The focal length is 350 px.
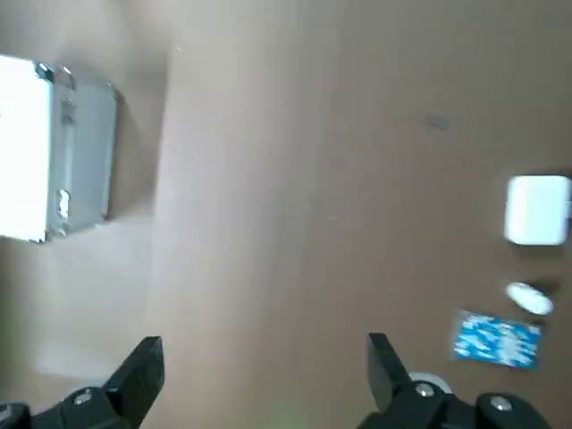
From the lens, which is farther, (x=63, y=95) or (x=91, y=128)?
(x=91, y=128)

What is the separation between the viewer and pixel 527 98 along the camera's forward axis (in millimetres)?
539

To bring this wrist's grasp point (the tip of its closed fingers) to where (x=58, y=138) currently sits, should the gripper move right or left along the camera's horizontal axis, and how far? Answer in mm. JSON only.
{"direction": "left", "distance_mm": 311}

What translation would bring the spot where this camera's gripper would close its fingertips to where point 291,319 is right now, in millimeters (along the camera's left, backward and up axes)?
(-17, -480, -136)

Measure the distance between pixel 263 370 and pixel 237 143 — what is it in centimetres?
42.6

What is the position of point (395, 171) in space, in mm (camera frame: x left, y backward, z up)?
(-180, -575, 75)

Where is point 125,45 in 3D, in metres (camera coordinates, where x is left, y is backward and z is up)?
(0.274, -0.582, 0.290)

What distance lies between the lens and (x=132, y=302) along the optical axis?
0.661 metres

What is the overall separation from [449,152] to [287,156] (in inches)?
10.45

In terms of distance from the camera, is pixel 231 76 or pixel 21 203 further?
pixel 231 76

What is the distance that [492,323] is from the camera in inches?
23.47

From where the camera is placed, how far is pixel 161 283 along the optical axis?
0.649 m

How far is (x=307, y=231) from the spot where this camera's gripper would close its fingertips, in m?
0.453

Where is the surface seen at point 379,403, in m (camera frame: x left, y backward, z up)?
(-0.032, -0.118, -0.065)

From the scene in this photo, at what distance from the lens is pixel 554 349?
1.965 ft

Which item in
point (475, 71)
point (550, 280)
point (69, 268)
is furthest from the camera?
point (69, 268)

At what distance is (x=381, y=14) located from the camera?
538 mm

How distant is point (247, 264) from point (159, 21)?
43.7 centimetres

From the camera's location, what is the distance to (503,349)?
597mm

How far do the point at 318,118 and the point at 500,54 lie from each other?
0.295m

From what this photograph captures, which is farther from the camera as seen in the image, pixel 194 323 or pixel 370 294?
pixel 194 323

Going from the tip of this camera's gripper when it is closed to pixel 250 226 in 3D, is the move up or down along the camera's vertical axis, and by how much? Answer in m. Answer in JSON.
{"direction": "up", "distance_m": 0.036}

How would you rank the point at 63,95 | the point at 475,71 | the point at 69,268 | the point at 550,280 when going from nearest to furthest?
the point at 63,95, the point at 475,71, the point at 550,280, the point at 69,268

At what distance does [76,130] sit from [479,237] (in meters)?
0.662

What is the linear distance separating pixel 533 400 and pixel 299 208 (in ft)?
1.781

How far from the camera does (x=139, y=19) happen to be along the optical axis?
1.880 ft

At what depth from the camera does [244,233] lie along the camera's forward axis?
61.8 cm
